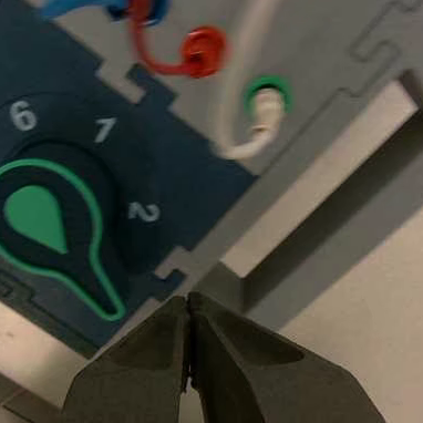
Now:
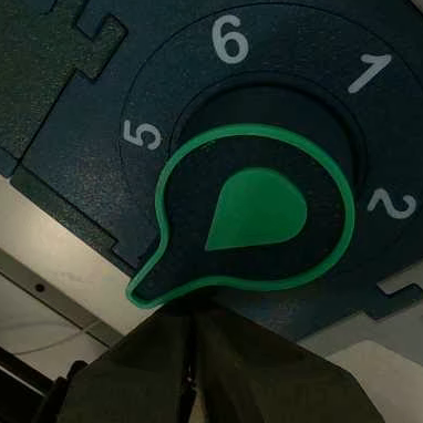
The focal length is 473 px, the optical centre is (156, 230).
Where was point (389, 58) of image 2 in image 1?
[113, 119]
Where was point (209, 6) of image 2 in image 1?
[8, 96]
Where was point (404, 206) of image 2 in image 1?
[151, 212]
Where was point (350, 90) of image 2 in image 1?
[97, 140]
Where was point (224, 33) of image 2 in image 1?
[19, 112]
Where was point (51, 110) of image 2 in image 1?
out of view
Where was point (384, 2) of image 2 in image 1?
[100, 90]
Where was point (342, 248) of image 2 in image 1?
[97, 234]
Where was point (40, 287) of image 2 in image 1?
out of view
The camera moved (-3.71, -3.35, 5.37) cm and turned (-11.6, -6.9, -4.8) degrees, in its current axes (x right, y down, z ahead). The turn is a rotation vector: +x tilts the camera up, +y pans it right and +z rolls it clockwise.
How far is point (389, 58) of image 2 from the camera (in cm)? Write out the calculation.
Match in image 1: (113, 119)
Lens distortion: small
Corrected for the turn = (113, 119) rotated by (11.6, 6.9, 4.8) degrees = (183, 11)
Parallax in x = 183 − 389 = -206 px
Pixels from centre = 183 − 156 = 27 px
Depth = (focal length × move right − pixels from centre × move ahead) ÷ parallax = (473 × (-3.71) − 27 × 5.37) ÷ (-206) = (-1754.83 − 144.99) ÷ (-206) = -1899.82 ÷ (-206) = 9.2 cm
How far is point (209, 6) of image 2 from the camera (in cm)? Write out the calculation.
Match in image 1: (8, 96)
Lens distortion: small
Corrected for the turn = (8, 96) rotated by (11.6, 6.9, 4.8) degrees = (75, -20)
Parallax in x = 75 − 209 = -134 px
Pixels from centre = 75 − 156 = -81 px
Depth = (focal length × move right − pixels from centre × move ahead) ÷ parallax = (473 × (-3.71) − (-81) × 5.37) ÷ (-134) = (-1754.83 − (-434.97)) ÷ (-134) = -1319.86 ÷ (-134) = 9.8 cm
